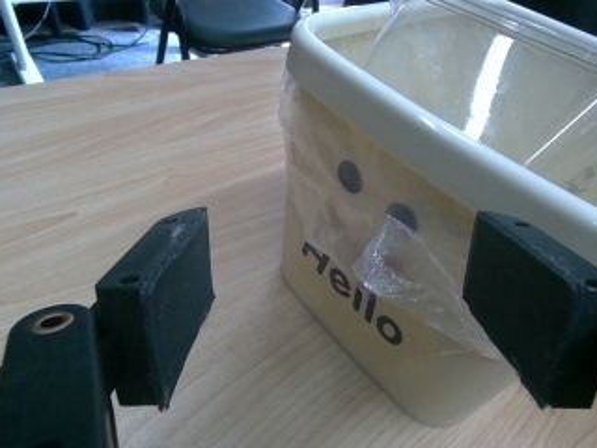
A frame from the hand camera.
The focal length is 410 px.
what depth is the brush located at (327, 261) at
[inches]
I can't find the brush in this picture.
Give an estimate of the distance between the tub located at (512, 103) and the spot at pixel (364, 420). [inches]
About 7.8 inches apart.
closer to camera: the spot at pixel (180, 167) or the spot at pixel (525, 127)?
The spot at pixel (525, 127) is nearer.
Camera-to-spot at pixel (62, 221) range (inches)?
I'd estimate 10.5 inches.
